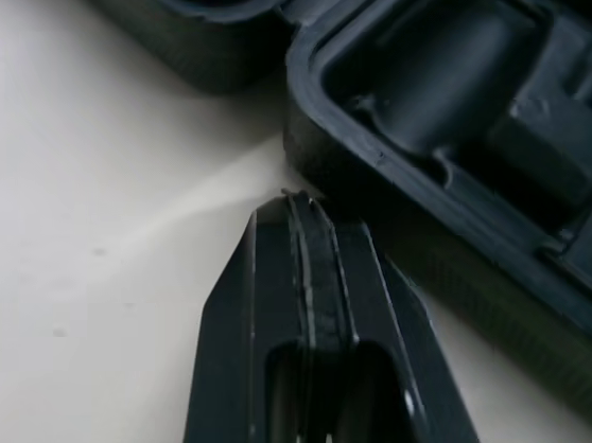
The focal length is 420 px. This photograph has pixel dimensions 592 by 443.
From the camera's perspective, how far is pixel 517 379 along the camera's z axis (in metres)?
0.09

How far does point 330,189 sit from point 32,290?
70 millimetres

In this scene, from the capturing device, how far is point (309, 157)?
3.52 inches

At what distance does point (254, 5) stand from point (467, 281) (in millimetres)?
73

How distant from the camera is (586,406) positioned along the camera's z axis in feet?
0.28

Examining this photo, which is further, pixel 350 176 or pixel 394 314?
pixel 350 176

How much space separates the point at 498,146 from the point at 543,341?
40 millimetres

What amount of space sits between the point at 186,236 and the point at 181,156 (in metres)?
0.02

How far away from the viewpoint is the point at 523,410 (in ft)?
0.29

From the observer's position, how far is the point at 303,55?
0.09 metres

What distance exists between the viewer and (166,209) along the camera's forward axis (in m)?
0.10

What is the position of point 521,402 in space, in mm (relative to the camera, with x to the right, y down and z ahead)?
(48, 38, 88)

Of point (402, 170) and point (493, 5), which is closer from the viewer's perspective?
point (402, 170)

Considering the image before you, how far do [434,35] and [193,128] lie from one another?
65mm

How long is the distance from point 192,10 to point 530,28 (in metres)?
0.08

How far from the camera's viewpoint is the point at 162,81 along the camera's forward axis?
108mm

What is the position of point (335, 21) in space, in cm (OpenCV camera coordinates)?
(0.8, -4.3, 8.8)

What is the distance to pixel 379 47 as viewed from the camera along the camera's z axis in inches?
3.83

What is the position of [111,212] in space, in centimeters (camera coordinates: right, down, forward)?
(-4.4, -0.2, 9.8)

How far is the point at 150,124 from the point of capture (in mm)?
104
